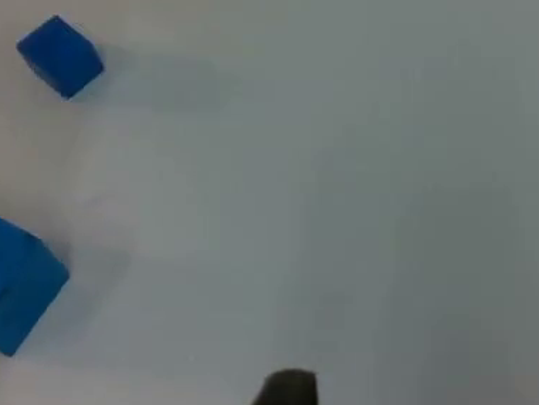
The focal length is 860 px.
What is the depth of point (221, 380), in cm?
42.5
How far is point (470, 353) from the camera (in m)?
0.43
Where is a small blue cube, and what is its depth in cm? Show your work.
Location: (60, 56)
Endpoints: (37, 76), (84, 37)
Size in pixels = sqrt((84 - 37)**2 + (76 - 37)**2) = 61 px
Real size ~ 3.4 cm
Distance = focal length * real size / size in pixels = 860 * 3.4 / 61 = 47.9 cm
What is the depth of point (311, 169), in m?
0.48
